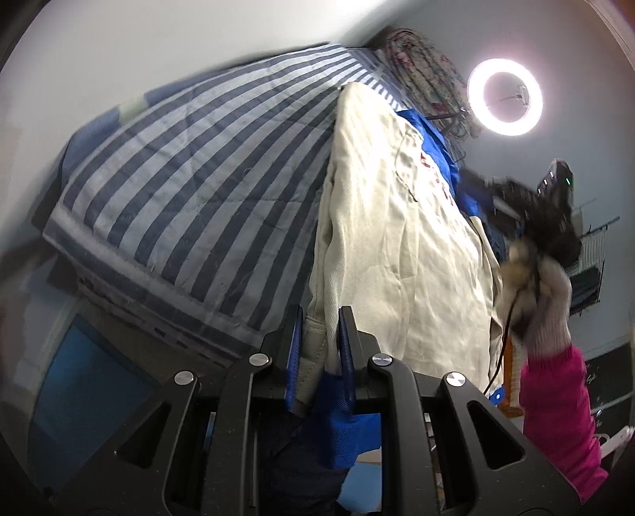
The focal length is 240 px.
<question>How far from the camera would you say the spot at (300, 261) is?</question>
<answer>Estimated at 202 millimetres.</answer>
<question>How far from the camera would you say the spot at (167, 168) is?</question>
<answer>Estimated at 148 millimetres.</answer>
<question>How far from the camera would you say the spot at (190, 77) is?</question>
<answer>Estimated at 185 millimetres.</answer>
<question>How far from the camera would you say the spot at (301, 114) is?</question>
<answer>Estimated at 273 millimetres.</answer>
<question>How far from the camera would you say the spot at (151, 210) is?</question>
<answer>Estimated at 135 millimetres.</answer>
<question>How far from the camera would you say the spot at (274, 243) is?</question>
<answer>Estimated at 193 millimetres.</answer>
